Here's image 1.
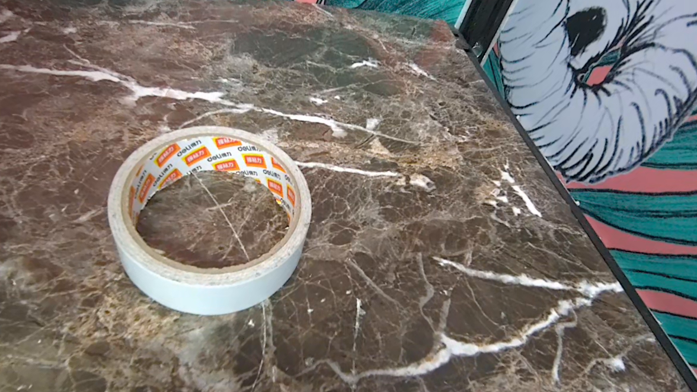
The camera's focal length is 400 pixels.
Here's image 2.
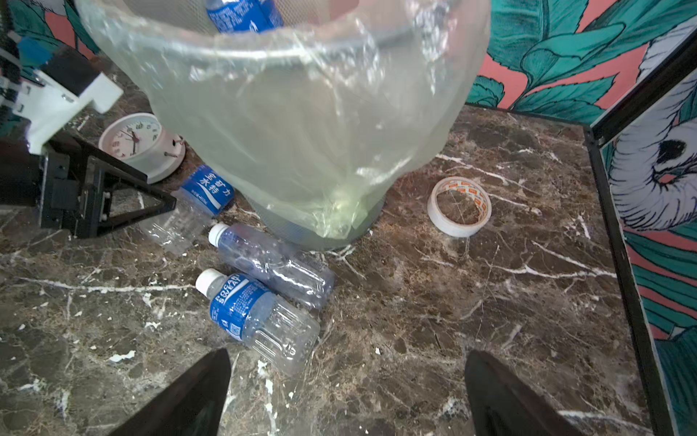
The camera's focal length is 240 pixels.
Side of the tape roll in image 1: left.
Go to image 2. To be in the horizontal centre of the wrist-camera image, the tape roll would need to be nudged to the left.
